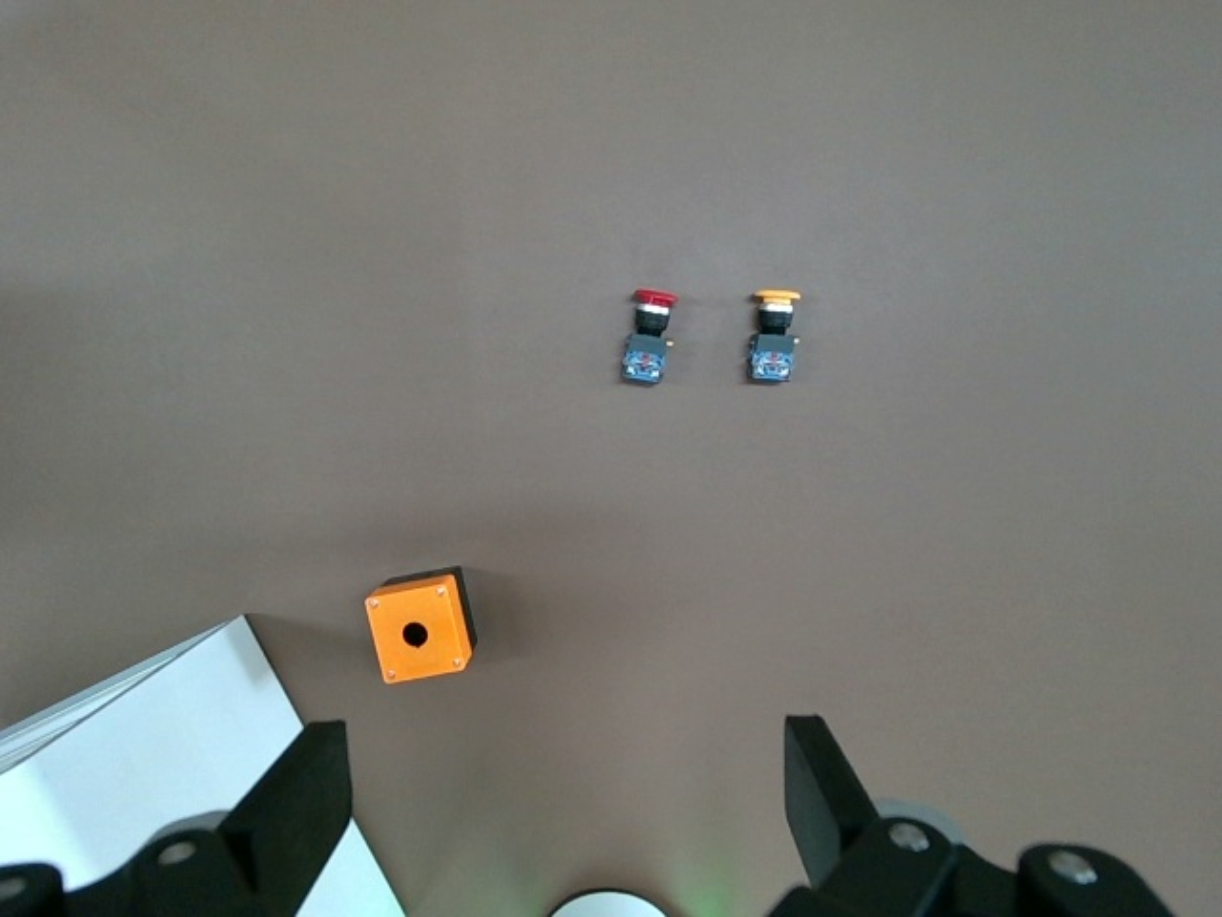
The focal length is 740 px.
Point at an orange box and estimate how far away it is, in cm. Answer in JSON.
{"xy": [422, 625], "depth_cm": 63.0}
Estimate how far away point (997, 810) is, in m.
0.712
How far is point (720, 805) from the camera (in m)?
0.712
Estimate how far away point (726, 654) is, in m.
0.694
